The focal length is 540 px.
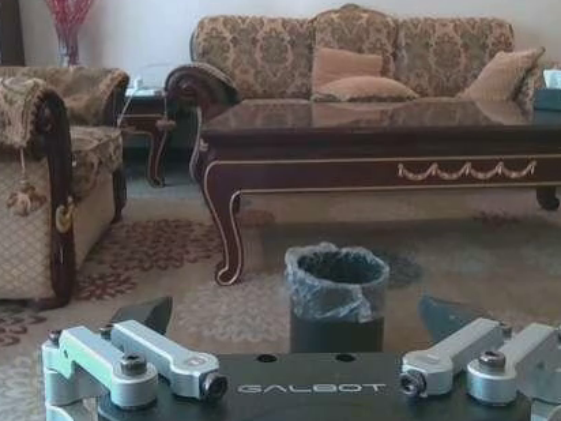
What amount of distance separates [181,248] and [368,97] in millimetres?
1354

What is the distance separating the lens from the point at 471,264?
1.935 meters

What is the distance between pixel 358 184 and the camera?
168.2 cm

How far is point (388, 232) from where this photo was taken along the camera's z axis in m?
2.280

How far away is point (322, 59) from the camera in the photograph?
3324mm

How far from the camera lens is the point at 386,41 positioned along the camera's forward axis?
11.246 feet

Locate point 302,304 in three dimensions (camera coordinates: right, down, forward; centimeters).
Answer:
(4.8, 20.2, 117.7)

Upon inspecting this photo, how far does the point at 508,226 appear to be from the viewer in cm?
234.1

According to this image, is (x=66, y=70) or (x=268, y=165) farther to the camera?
(x=66, y=70)

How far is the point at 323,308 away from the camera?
3.780 ft

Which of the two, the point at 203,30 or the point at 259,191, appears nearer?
the point at 259,191

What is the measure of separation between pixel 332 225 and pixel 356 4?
6.405 feet

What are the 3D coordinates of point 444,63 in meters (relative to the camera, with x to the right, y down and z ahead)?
(1.053, -0.946, 3.426)

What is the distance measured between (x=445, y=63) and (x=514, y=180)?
6.385 feet

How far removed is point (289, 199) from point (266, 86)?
95.4 centimetres

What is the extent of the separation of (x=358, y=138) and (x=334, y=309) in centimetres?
67.1

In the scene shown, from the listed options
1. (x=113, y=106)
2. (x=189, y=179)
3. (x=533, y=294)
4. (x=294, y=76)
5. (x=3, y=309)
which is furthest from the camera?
(x=294, y=76)

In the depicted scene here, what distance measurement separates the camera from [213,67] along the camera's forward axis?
10.669 ft

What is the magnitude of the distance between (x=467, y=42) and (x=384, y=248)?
6.517ft

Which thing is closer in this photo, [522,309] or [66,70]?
[522,309]

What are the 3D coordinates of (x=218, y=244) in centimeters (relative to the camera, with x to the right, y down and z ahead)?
(-24.5, 13.3, 212.5)

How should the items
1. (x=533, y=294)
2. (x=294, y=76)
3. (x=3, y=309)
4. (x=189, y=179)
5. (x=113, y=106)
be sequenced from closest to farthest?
(x=3, y=309)
(x=533, y=294)
(x=113, y=106)
(x=189, y=179)
(x=294, y=76)

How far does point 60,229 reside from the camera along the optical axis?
1.536m
